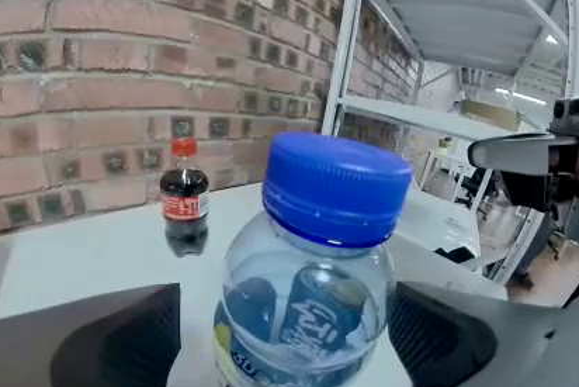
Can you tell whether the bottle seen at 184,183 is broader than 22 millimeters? yes
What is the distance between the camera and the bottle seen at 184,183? 233 millimeters
